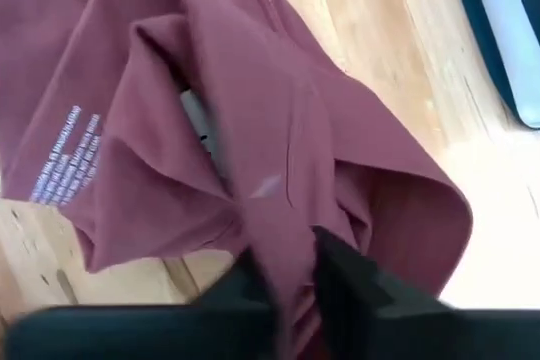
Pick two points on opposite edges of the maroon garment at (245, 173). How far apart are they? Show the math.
Physical size: about 13.9 cm
Endpoints: (2, 173), (443, 173)
Size in pixels = 443 - 2 = 441 px
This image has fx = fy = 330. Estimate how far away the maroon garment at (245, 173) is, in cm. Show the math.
Depth = focal length * physical size / size in pixels = 330 * 13.9 / 441 = 10.4 cm
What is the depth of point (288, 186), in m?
0.095
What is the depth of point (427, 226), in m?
0.116
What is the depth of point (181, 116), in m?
0.092
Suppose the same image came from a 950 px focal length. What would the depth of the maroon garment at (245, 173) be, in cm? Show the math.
Depth = focal length * physical size / size in pixels = 950 * 13.9 / 441 = 29.9 cm
